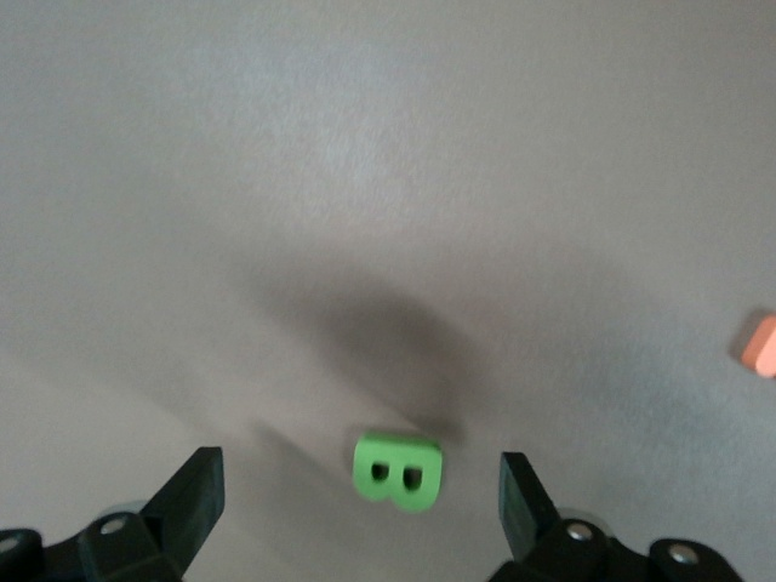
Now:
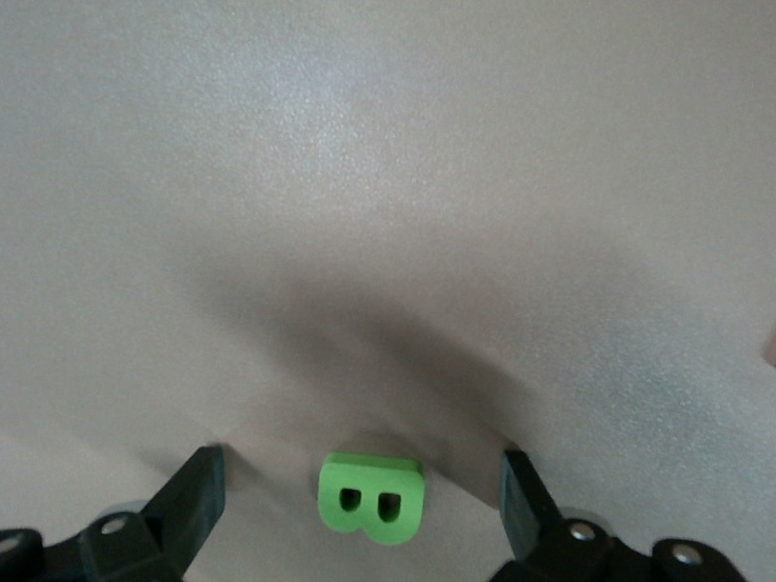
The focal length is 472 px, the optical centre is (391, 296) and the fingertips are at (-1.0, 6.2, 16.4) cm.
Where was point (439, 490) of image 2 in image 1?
[455, 465]
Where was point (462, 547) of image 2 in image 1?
[475, 515]
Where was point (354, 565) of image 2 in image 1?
[383, 531]
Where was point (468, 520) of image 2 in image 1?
[479, 492]
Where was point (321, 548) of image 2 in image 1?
[356, 513]
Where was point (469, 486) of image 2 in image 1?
[481, 462]
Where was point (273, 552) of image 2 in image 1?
[314, 516]
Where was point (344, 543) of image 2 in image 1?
[375, 510]
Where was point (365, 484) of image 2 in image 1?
[393, 459]
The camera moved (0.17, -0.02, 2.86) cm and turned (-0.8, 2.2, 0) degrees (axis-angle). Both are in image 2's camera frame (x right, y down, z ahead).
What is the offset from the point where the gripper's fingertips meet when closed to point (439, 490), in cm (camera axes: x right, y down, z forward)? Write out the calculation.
Match in image 1: (455, 465)
Lens distortion: small
Without the rotation = (455, 465) rotated by (0.8, -2.2, 0) degrees = (436, 457)
Parallax in y = 457 − 490 = -33 px
Pixels from centre = 457 − 296 = 161 px
Depth = (focal length × move down − pixels from centre × move ahead) / parallax = (472 × (-0.02) − 161 × 2.86) / (-33) = (-9.44 − 460.46) / (-33) = -469.9 / (-33) = 14.2 cm
Right of the camera = (x − centre x) × depth / focal length = (439 − 391) × 14.2 / 472 = 1.4 cm
Down from the camera = (y − centre y) × depth / focal length = (490 − 296) × 14.2 / 472 = 5.8 cm
From the fingertips = (right, down, depth) − fingertips = (1.4, 5.8, 14.2) − (-1.0, 6.2, 16.4) = (2.4, -0.4, -2.2) cm
Between the fingers? maybe
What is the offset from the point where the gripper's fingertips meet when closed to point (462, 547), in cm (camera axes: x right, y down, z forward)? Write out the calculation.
Match in image 1: (475, 515)
Lens distortion: small
Without the rotation = (475, 515) rotated by (0.8, -2.2, 0) degrees = (456, 506)
Parallax in y = 506 − 547 = -41 px
Pixels from centre = 506 − 296 = 210 px
Depth = (focal length × move down − pixels from centre × move ahead) / parallax = (472 × (-0.02) − 210 × 2.86) / (-41) = (-9.44 − 600.6) / (-41) = -610.04 / (-41) = 14.9 cm
Right of the camera = (x − centre x) × depth / focal length = (462 − 391) × 14.9 / 472 = 2.2 cm
Down from the camera = (y − centre y) × depth / focal length = (547 − 296) × 14.9 / 472 = 7.9 cm
From the fingertips = (right, down, depth) − fingertips = (2.2, 7.9, 14.9) − (-1.0, 6.2, 16.4) = (3.2, 1.7, -1.5) cm
Between the fingers? maybe
